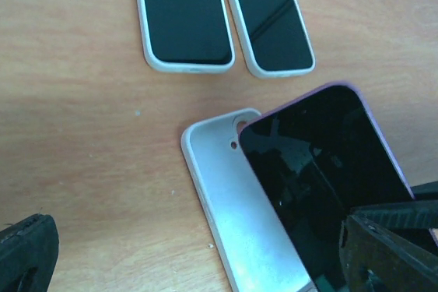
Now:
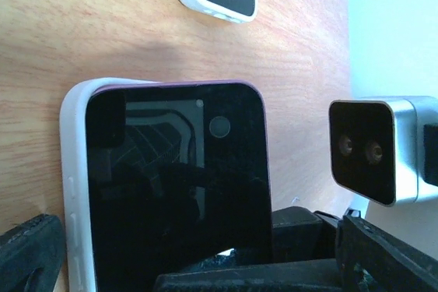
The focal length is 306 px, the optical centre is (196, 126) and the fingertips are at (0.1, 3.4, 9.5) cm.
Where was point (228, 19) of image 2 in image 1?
[292, 75]
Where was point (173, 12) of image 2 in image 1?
[253, 84]
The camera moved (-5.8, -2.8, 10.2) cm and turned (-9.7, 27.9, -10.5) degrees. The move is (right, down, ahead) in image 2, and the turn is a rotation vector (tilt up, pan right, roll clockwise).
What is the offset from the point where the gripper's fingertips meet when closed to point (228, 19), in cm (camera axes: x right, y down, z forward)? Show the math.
In image 1: (292, 75)
Lens distortion: small
Without the rotation = (292, 75) rotated by (9.7, -27.9, 10.5) degrees = (153, 27)
Disparity in x = 153 - 228 = -75 px
Pixels from centre = 153 - 196 = -43 px
Depth = (focal length * move right - pixels from centre * move ahead) / disparity = (306 * (-5.8) - (-43) * 10.2) / (-75) = (-1774.8 - (-438.6)) / (-75) = -1336.2 / (-75) = 17.8 cm
Right of the camera = (x - centre x) * depth / focal length = (228 - 196) * 17.8 / 306 = 1.9 cm
Down from the camera = (y - centre y) * depth / focal length = (19 - 126) * 17.8 / 306 = -6.2 cm
Offset = (right, down, depth) - fingertips = (1.9, -6.2, 17.8) - (0.1, 3.4, 9.5) = (1.8, -9.6, 8.3) cm
Between the fingers? no
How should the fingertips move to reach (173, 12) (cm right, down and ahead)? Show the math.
In image 1: (253, 84)
Lens distortion: small
Without the rotation = (253, 84) rotated by (9.7, -27.9, 10.5) degrees = (113, 25)
Disparity in x = 113 - 173 = -60 px
Pixels from centre = 113 - 196 = -83 px
Depth = (focal length * move right - pixels from centre * move ahead) / disparity = (306 * (-5.8) - (-83) * 10.2) / (-60) = (-1774.8 - (-846.6)) / (-60) = -928.2 / (-60) = 15.5 cm
Right of the camera = (x - centre x) * depth / focal length = (173 - 196) * 15.5 / 306 = -1.2 cm
Down from the camera = (y - centre y) * depth / focal length = (12 - 126) * 15.5 / 306 = -5.8 cm
Offset = (right, down, depth) - fingertips = (-1.2, -5.8, 15.5) - (0.1, 3.4, 9.5) = (-1.3, -9.2, 6.0) cm
Between the fingers? no
